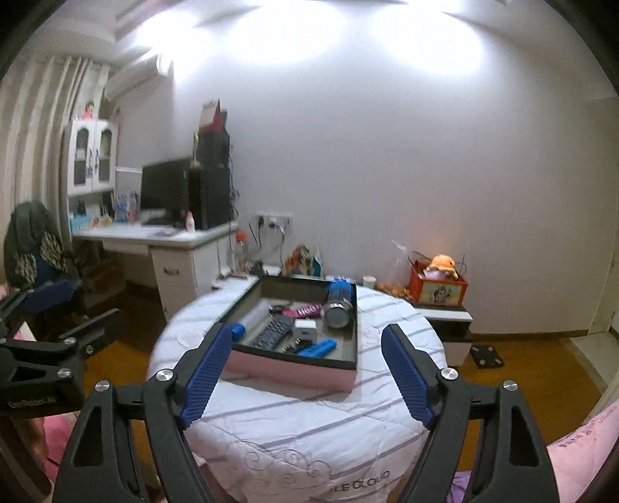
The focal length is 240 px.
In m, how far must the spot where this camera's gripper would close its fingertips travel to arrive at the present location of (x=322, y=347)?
0.29

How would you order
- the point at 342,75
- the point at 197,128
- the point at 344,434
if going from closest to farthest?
the point at 344,434 < the point at 342,75 < the point at 197,128

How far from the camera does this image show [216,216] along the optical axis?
136.4 cm

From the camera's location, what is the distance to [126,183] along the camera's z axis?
1.73 metres

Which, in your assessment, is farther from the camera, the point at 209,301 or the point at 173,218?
the point at 173,218

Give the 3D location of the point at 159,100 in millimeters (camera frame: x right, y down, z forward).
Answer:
(-1263, -1439, 1419)

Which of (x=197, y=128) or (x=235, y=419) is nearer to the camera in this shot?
(x=235, y=419)

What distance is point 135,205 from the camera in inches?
68.21

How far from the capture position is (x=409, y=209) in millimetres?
1310

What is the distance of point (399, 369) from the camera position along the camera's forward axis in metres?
0.09

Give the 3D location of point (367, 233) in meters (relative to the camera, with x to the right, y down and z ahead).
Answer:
(0.383, -0.194, 1.415)

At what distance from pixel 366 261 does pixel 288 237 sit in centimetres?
52.6

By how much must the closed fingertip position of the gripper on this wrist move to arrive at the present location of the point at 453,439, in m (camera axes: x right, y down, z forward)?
(0.040, 0.012, -0.086)

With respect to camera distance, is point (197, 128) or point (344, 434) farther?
point (197, 128)

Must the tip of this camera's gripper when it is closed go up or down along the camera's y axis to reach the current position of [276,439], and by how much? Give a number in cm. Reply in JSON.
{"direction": "down", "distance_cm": 17.2}

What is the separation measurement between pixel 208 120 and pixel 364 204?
1.09 metres

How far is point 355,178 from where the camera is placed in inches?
52.49

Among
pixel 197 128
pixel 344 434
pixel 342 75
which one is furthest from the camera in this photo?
pixel 197 128

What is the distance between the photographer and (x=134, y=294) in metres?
2.00

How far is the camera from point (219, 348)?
97mm

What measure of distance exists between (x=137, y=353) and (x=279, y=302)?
4.468 ft

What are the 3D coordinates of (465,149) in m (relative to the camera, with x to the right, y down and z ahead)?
(1.004, -0.722, 1.108)

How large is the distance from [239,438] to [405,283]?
1.41 metres

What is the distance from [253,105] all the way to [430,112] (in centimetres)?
114.2

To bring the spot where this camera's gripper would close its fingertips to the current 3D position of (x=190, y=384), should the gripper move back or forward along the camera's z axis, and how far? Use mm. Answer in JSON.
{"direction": "back", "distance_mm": 61}

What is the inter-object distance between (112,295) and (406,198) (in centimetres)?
280.3

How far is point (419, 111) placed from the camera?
111.2 cm
